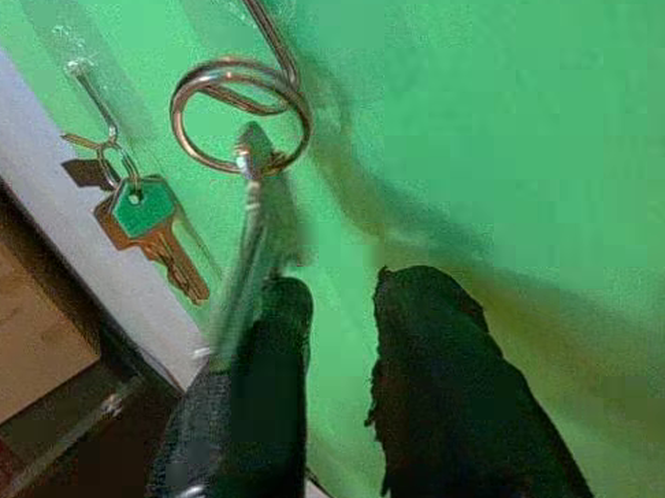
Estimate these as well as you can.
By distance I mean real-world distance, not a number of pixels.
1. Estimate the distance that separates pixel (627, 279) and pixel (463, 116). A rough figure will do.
3 centimeters
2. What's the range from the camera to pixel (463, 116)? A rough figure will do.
8 centimeters
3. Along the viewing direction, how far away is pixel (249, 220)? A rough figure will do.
10 centimeters
